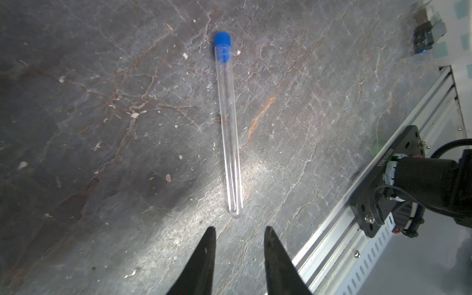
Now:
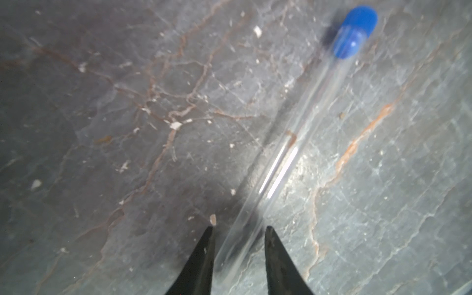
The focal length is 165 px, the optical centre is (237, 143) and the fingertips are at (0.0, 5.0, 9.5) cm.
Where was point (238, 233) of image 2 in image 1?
[188, 184]
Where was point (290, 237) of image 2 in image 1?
[224, 184]
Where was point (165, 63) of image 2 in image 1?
[124, 75]
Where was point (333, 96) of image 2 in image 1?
[234, 91]
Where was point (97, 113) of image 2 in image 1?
[74, 109]
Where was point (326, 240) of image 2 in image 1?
[248, 183]
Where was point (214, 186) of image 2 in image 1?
[166, 154]
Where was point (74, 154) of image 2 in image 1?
[56, 139]
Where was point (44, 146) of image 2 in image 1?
[30, 135]
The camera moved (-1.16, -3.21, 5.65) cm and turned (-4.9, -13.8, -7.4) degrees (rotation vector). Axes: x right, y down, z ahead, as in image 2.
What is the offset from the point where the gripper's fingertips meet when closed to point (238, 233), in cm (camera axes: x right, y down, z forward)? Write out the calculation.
In image 1: (188, 184)
Lens distortion: small
With the camera's turn undone = (188, 184) rotated by (4.9, 13.8, 7.4) degrees = (226, 164)
Disparity in y = 164 - 233 = -69 px
Pixels from centre = 164 - 143 = 21 px
Depth = (focal length · move down - pixels from centre · move ahead) / disparity = (165 · (-3.21) - 21 · 5.65) / (-69) = (-529.65 - 118.65) / (-69) = -648.3 / (-69) = 9.4 cm
Right of the camera ≈ 0.0 cm
Down from the camera ≈ 4.8 cm
From the fingertips = (right, down, depth) - fingertips = (0.0, 4.8, 9.4) - (0.0, 5.0, 9.5) = (0.0, -0.2, -0.1) cm
Between the fingers? yes
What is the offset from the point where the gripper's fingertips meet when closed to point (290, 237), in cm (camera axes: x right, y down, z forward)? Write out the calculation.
In image 1: (224, 184)
Lens distortion: small
With the camera's turn undone = (224, 184) rotated by (4.9, 13.8, 7.4) degrees = (260, 170)
Disparity in y = 170 - 237 = -67 px
Pixels from centre = 170 - 143 = 27 px
Depth = (focal length · move down - pixels from centre · move ahead) / disparity = (165 · (-3.21) - 27 · 5.65) / (-67) = (-529.65 - 152.55) / (-67) = -682.2 / (-67) = 10.2 cm
Right of the camera ≈ 3.3 cm
Down from the camera ≈ 5.5 cm
From the fingertips = (right, down, depth) - fingertips = (3.3, 5.5, 10.2) - (0.0, 5.0, 9.5) = (3.3, 0.5, 0.7) cm
Between the fingers? maybe
